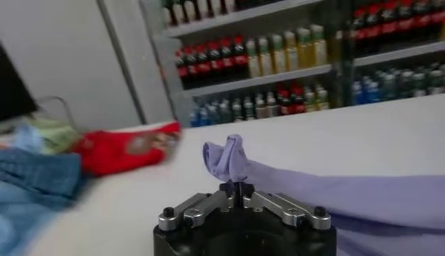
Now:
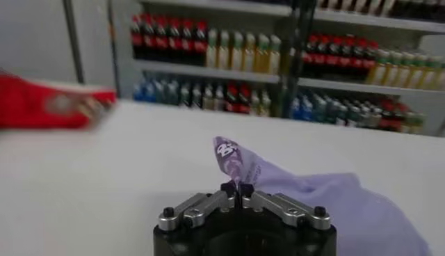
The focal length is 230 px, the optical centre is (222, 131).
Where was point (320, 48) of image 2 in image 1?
[371, 19]
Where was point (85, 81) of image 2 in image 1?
[147, 121]
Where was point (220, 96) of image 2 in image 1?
[272, 101]
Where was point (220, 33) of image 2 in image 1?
[258, 40]
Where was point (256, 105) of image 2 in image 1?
[312, 100]
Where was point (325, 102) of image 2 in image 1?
[393, 76]
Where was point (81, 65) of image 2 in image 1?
[141, 108]
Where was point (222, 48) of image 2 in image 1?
[263, 54]
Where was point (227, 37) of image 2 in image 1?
[265, 43]
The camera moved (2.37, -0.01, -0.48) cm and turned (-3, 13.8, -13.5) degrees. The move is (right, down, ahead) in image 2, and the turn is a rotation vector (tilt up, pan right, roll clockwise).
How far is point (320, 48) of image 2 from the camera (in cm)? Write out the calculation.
Same point in image 1: (371, 19)
Lens distortion: small
With the camera's turn undone = (371, 19) rotated by (3, -13.8, 13.5) degrees = (324, 47)
Disparity in x = 324 - 320 = 4 px, too small to triangulate
Depth by eye: about 129.1 cm
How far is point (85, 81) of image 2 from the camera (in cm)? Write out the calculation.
Same point in image 1: (147, 121)
Lens distortion: small
With the camera's turn undone = (147, 121) rotated by (3, -13.8, 13.5) degrees = (86, 81)
Disparity in x = 86 - 85 = 1 px, too small to triangulate
Depth by eye: about 206.0 cm
